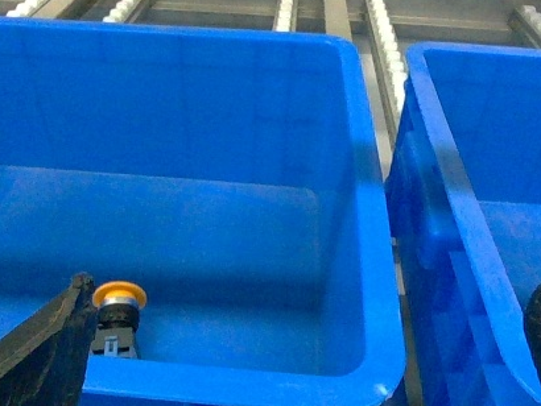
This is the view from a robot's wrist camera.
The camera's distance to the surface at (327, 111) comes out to 46.4 cm.
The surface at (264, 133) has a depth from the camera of 49.4 cm.
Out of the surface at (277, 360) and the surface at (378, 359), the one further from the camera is the surface at (277, 360).
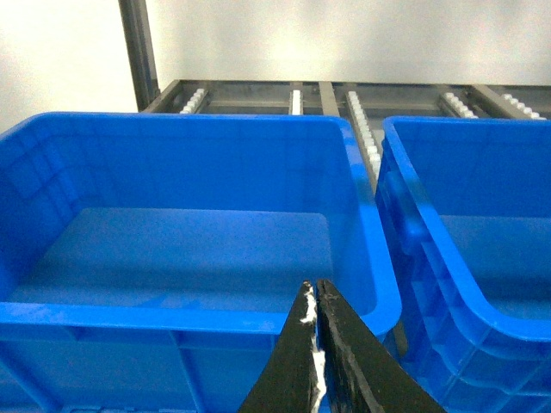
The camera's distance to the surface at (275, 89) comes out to 110.6 cm.
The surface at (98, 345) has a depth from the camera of 23.0 cm.
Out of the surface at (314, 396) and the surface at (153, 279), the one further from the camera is the surface at (153, 279).
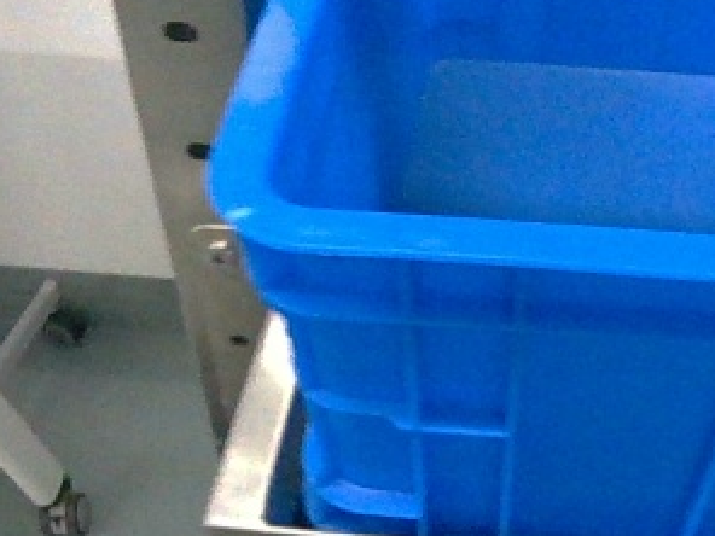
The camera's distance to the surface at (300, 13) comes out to 31.0 cm.
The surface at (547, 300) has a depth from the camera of 24.7 cm.
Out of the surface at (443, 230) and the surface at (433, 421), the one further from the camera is the surface at (433, 421).
